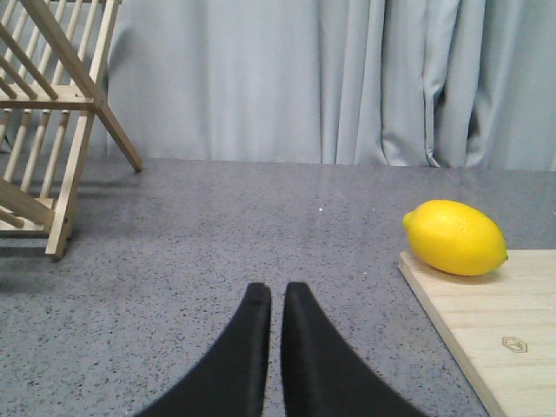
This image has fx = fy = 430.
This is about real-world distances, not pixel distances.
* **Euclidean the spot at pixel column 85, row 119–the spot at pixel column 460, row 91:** 21.9 inches
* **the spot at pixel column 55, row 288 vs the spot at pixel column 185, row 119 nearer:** the spot at pixel column 55, row 288
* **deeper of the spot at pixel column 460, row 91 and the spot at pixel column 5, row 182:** the spot at pixel column 460, row 91
